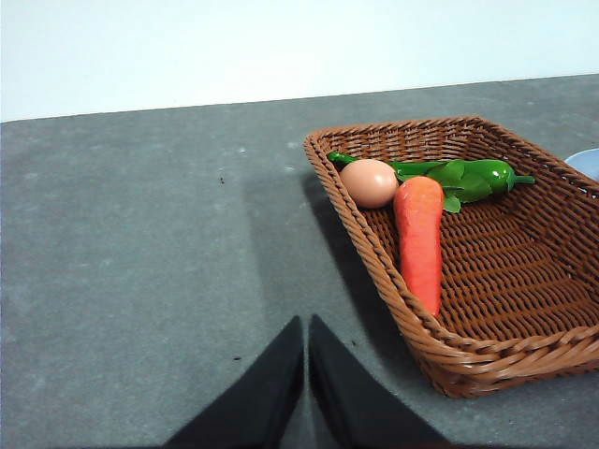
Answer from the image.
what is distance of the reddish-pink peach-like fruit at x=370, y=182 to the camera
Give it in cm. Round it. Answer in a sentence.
The camera sees the reddish-pink peach-like fruit at x=370, y=182 at a depth of 37 centimeters.
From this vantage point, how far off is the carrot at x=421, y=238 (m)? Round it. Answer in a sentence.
The carrot at x=421, y=238 appears at a camera distance of 0.30 meters.
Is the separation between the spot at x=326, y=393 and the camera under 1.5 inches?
No
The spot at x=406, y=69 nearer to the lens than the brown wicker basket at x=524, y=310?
No
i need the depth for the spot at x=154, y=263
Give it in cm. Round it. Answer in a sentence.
The spot at x=154, y=263 lies at roughly 35 centimeters from the camera.
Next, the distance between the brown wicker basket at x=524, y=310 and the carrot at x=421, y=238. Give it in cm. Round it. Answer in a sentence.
Taking depth into account, the brown wicker basket at x=524, y=310 and the carrot at x=421, y=238 are 8 centimeters apart.
